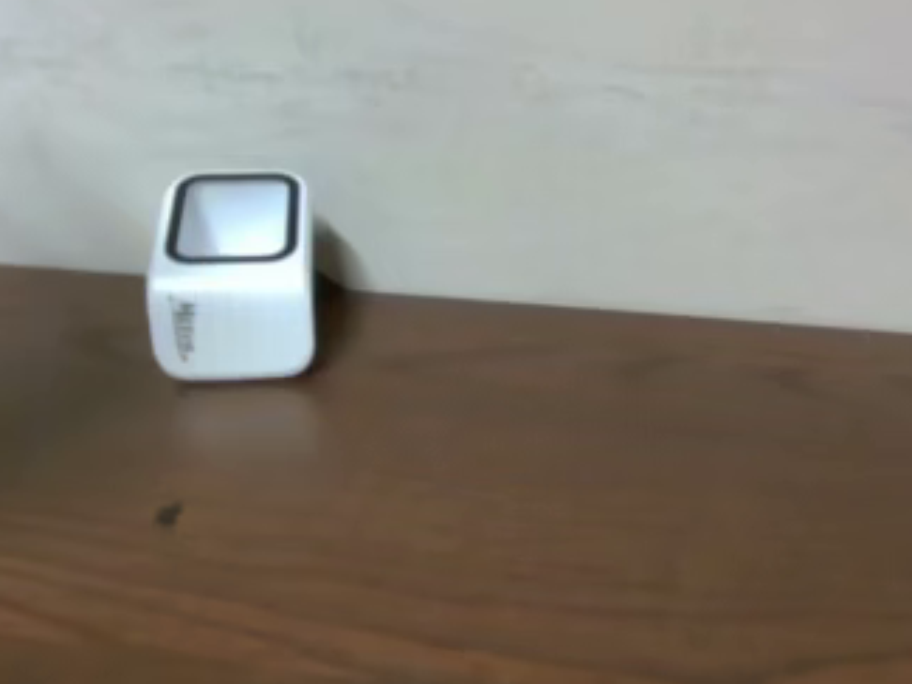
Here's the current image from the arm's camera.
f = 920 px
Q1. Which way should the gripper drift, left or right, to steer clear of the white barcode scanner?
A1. right

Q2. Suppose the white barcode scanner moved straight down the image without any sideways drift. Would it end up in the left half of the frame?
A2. yes

